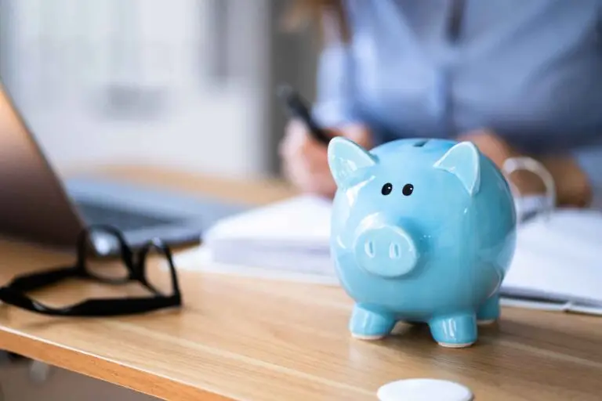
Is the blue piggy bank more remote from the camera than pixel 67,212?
nope
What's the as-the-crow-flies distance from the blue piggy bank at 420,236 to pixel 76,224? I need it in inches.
10.1 inches
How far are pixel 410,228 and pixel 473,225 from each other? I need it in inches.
1.3 inches
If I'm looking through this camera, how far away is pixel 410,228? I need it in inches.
24.7 inches
